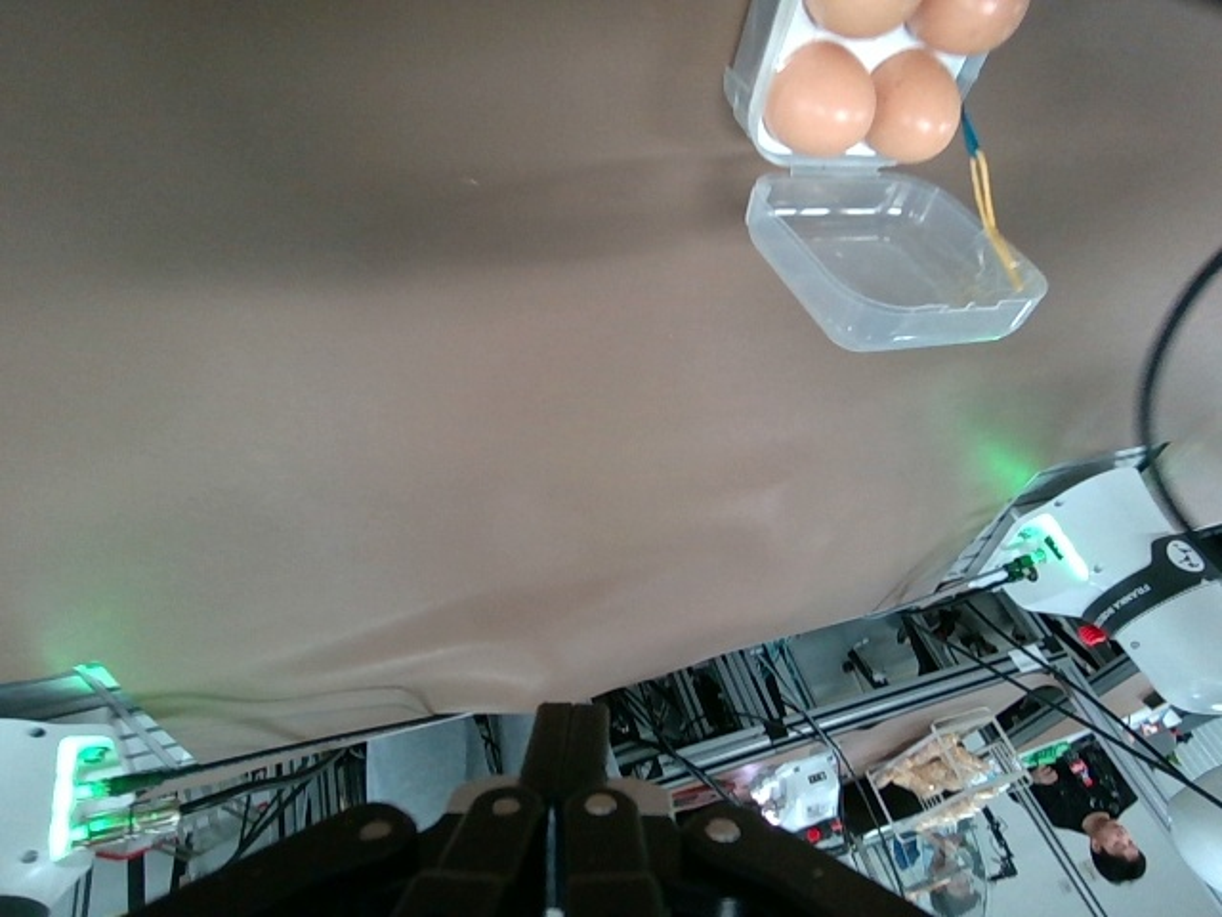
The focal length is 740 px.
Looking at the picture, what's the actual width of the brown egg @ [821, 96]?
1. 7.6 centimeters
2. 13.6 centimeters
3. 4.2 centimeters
3. 4.2 centimeters

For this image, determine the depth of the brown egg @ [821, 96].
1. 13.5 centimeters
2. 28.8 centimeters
2. 28.8 centimeters

